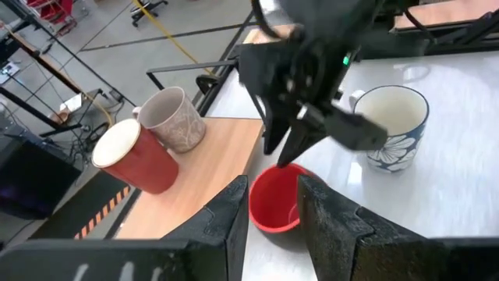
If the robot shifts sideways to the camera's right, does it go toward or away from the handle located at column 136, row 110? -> Away from
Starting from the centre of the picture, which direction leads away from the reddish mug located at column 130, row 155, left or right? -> Right
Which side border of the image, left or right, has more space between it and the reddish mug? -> Right
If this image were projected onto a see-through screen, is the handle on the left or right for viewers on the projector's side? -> Left
